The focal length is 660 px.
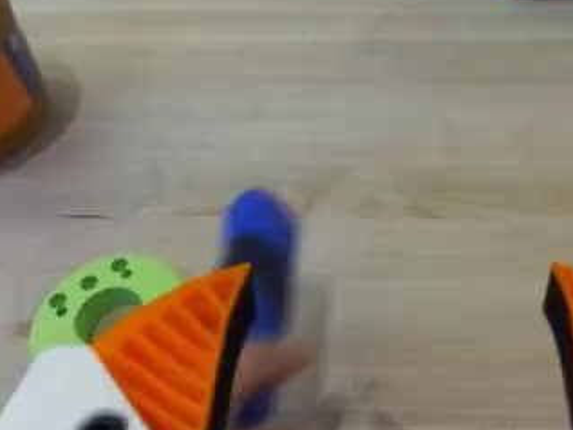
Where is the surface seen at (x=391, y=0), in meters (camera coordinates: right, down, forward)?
(0.077, -0.155, 0.481)

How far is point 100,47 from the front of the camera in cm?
48.0

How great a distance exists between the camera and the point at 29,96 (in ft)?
1.461

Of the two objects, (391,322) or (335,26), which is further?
(335,26)

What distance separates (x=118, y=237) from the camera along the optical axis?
45.0cm

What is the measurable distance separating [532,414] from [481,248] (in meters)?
0.115

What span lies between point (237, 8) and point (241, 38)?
24 millimetres

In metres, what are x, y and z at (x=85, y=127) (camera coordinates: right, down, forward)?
(-0.131, -0.058, 0.467)

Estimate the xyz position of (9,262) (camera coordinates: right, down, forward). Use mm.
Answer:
(-173, 31, 449)

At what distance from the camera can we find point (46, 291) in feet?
1.452

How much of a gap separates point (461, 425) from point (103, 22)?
14.35 inches

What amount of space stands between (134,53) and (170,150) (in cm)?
7.4

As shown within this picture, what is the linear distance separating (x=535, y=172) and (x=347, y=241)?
0.142m

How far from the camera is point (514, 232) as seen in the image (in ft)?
1.442

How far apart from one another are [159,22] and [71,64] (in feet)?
0.215

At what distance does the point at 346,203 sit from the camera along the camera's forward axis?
1.472 feet

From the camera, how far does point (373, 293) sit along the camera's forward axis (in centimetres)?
43.4

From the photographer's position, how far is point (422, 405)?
0.417m

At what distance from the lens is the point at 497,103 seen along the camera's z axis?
460mm
